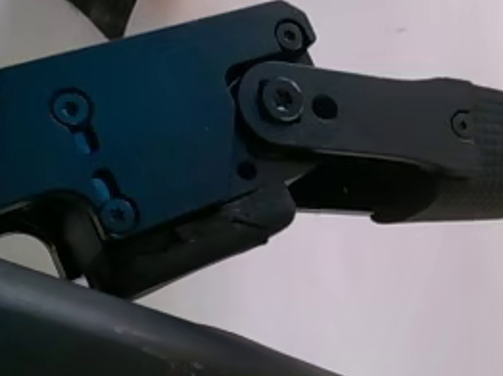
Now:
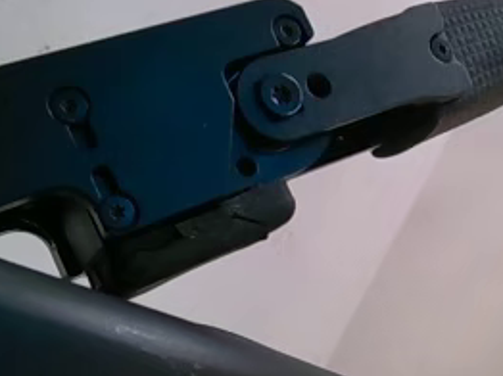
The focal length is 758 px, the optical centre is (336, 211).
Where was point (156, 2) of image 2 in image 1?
hidden
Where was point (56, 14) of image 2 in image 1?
hidden
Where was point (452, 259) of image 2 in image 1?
out of view
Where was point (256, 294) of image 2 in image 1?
[471, 335]
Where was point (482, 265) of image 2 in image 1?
out of view
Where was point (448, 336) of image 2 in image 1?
out of view
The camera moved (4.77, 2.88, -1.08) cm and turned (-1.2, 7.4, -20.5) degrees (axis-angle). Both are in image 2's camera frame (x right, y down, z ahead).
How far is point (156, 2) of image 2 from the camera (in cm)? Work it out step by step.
Match in image 1: hidden, so can't triangulate
Depth by eye ~ 33.9 cm
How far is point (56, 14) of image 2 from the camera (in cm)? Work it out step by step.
Match in image 1: hidden, so can't triangulate
Depth by eye ~ 29.1 cm
